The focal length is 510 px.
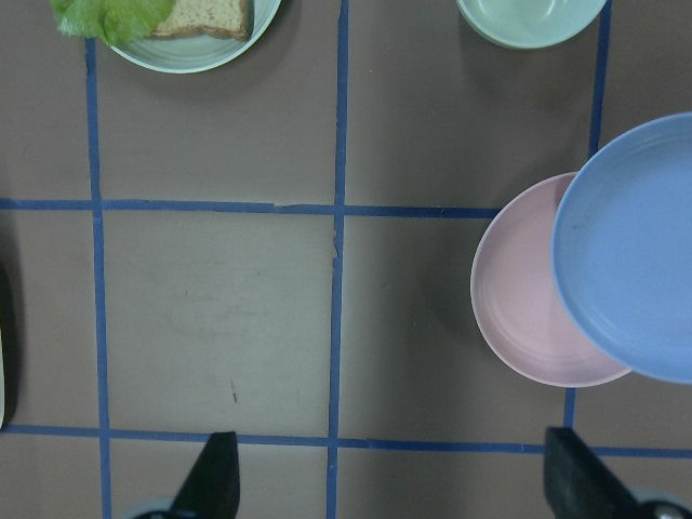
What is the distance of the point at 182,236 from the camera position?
49.1 cm

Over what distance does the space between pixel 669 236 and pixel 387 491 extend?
364 millimetres

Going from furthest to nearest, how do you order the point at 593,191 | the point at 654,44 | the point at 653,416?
1. the point at 653,416
2. the point at 654,44
3. the point at 593,191

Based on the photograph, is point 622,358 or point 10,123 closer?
point 622,358

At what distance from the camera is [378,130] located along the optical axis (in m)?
0.471

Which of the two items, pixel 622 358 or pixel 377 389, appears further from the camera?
pixel 377 389

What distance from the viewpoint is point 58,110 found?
0.473 meters

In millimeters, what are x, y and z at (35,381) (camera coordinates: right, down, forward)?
(-329, 127, 519)

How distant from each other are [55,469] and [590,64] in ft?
2.191

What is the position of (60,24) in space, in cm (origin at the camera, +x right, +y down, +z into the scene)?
(-25.7, -20.4, 43.9)

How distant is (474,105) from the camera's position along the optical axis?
18.33 inches

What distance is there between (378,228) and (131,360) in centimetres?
28.4

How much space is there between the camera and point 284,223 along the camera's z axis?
1.593 feet

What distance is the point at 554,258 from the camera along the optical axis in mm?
427

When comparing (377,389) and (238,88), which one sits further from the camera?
(377,389)

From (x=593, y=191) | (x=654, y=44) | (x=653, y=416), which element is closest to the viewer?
(x=593, y=191)

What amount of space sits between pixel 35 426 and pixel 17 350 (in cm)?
8.3

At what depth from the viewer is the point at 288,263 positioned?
492 mm

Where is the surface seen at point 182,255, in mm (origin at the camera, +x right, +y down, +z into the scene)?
(-168, -2, 494)

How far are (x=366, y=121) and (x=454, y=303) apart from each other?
194mm

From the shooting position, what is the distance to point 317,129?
47.2 cm

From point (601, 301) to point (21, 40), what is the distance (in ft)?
1.889

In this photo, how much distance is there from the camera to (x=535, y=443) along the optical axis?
0.512m
